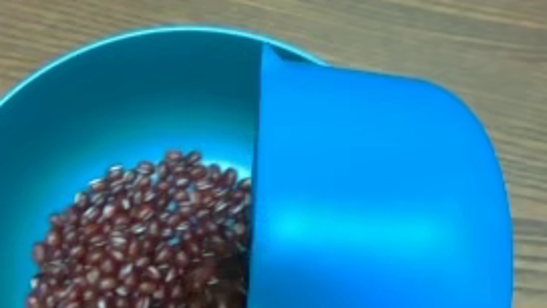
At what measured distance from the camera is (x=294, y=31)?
34.1cm

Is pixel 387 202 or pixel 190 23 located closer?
pixel 387 202

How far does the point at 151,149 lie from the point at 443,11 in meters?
0.184

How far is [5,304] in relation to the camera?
0.232 metres

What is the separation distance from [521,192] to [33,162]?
0.231m

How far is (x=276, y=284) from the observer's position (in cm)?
10.1

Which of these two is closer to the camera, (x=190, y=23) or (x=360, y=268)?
(x=360, y=268)

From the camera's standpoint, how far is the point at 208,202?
0.253 meters

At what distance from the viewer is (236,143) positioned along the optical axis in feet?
0.876

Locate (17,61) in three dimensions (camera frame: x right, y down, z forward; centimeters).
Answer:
(-12.6, -4.6, 31.9)

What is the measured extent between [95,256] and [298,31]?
0.163 meters

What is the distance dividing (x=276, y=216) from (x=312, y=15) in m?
0.257

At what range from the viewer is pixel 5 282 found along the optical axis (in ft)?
0.765

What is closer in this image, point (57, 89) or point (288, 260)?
point (288, 260)

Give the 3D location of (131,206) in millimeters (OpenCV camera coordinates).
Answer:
(-55, 20, 251)

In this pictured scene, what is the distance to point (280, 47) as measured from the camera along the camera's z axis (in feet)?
0.732

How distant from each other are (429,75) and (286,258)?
0.259 m

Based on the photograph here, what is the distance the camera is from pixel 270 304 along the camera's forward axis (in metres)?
0.100

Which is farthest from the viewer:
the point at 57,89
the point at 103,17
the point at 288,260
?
the point at 103,17

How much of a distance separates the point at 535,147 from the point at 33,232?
245 mm

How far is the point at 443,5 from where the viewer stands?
1.167ft

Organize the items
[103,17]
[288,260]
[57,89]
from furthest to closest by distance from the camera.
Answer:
1. [103,17]
2. [57,89]
3. [288,260]

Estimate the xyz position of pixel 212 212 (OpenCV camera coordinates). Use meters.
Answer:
(-0.024, 0.022, 0.252)
